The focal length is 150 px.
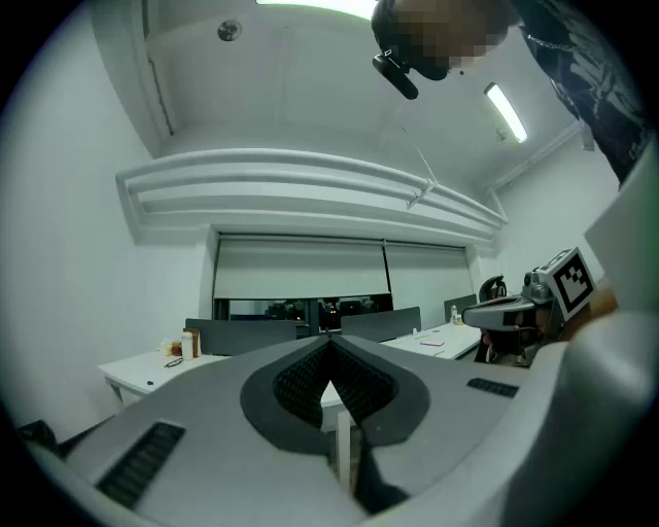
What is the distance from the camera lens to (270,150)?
2.792ft

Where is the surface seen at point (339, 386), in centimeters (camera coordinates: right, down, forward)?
(0.8, 8.7, 9.0)

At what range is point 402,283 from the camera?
5.455ft

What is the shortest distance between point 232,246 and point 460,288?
3.012 meters

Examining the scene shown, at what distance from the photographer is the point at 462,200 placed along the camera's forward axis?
1341 mm

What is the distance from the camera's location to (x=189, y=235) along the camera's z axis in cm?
109.1

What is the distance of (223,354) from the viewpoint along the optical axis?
33.55 inches

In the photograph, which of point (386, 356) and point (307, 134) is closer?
point (386, 356)

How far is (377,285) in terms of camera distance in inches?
62.39

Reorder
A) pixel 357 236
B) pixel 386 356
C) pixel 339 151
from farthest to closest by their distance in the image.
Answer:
pixel 339 151 > pixel 357 236 > pixel 386 356

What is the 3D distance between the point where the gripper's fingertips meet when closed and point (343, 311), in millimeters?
1461

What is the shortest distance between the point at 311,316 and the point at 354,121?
7.957 feet

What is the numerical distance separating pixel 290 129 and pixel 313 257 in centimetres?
174.0

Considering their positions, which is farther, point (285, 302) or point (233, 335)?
point (285, 302)

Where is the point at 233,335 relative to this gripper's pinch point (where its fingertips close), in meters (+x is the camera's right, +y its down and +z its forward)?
(-0.652, 0.453, 0.794)

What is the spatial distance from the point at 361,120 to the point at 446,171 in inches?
74.57

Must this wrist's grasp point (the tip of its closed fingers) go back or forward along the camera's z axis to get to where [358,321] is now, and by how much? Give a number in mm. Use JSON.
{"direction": "forward", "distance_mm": 1030}

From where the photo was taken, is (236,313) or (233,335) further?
(236,313)

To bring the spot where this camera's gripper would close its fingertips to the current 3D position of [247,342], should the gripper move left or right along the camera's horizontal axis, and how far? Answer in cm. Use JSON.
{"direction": "left", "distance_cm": 55.2}

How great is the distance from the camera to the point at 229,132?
142.7cm

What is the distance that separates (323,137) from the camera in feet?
5.780

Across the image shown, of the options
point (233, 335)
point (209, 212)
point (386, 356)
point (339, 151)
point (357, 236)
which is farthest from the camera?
point (339, 151)

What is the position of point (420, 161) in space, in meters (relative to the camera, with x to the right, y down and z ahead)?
(1.530, -1.651, 2.076)

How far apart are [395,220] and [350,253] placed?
0.672 meters

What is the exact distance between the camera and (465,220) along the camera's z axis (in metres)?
1.932

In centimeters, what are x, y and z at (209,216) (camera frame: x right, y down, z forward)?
(-106.7, -40.1, 117.6)

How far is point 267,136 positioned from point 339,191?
1273 mm
